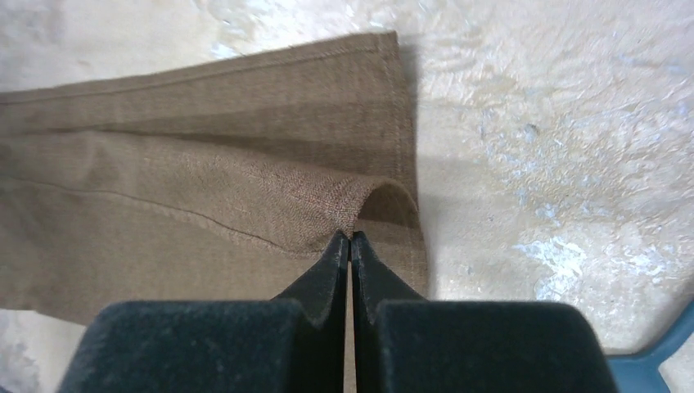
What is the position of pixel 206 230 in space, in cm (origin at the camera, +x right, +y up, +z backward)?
(-11.1, -2.1, -26.7)

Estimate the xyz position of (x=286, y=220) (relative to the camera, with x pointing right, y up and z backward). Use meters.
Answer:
(-0.039, -0.011, -0.209)

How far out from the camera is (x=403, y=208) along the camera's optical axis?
7.69 inches

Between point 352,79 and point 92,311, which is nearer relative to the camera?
point 352,79

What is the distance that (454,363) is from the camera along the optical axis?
0.030 metres

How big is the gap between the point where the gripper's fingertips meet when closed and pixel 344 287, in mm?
63

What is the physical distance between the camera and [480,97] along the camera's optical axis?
0.178m

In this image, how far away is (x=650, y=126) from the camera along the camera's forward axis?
0.154 m

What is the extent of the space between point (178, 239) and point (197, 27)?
0.518 feet

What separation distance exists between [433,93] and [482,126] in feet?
0.100

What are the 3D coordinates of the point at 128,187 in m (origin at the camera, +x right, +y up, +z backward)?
(-0.184, 0.013, -0.287)

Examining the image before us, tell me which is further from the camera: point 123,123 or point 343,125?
point 123,123

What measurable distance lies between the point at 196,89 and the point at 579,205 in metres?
0.244

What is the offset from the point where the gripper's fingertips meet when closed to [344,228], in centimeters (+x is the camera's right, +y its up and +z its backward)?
(-0.2, 0.4, -0.4)

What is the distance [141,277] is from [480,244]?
0.282 m

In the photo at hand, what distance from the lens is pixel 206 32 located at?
0.233 metres

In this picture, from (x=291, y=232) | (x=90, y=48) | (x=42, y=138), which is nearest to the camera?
(x=291, y=232)

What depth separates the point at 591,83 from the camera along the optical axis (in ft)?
0.523

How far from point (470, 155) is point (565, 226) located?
58 millimetres

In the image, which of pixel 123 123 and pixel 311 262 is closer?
pixel 311 262

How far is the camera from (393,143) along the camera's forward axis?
199 millimetres

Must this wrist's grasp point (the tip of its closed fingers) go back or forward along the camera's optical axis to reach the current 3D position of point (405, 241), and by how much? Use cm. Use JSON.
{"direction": "forward", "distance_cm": 5.5}

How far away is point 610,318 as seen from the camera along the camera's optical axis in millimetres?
174

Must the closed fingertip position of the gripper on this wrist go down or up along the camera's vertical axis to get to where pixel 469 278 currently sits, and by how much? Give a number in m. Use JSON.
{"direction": "down", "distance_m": 0.027}

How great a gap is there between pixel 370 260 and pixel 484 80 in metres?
0.120

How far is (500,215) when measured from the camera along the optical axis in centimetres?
18.5

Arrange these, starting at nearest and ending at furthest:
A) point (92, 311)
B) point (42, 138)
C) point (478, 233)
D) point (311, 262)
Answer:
point (478, 233) → point (311, 262) → point (42, 138) → point (92, 311)
